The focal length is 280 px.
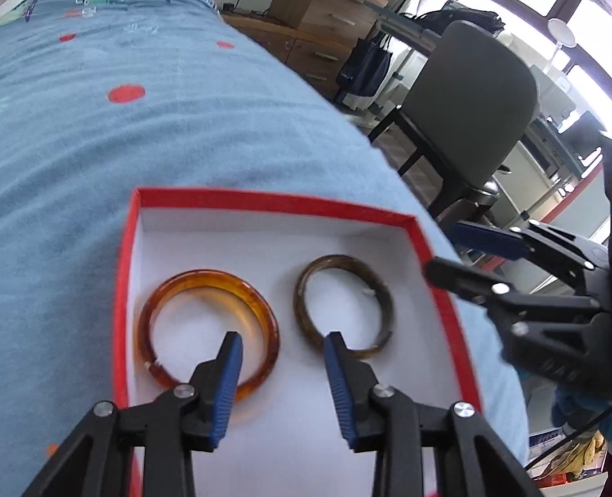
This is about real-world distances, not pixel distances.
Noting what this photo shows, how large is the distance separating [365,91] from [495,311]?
5.276ft

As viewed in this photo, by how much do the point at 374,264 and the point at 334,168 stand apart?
11.0 centimetres

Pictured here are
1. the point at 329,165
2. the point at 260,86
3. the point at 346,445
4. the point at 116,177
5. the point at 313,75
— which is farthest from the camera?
the point at 313,75

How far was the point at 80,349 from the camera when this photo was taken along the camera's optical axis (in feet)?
0.327

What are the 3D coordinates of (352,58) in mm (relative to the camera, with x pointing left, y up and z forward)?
(-269, 1025, 1213)

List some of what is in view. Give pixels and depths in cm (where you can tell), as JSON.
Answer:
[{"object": "red box", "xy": [270, 200], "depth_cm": 16.5}, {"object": "amber bangle", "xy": [207, 328]}, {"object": "bedspread", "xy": [41, 180]}]

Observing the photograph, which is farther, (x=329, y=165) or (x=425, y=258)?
(x=329, y=165)

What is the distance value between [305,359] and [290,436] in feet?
0.155

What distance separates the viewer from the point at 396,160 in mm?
1537

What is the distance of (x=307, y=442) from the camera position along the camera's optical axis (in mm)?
127

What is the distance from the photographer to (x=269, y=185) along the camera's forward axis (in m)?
0.215

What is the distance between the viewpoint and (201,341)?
0.131 metres

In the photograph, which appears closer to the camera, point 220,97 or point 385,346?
point 385,346

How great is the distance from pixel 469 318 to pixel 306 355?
0.190 m

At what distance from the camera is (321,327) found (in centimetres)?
16.9

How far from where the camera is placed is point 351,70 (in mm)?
1258

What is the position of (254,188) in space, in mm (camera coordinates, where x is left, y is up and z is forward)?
(39, 46, 206)

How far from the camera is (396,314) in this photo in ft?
0.621
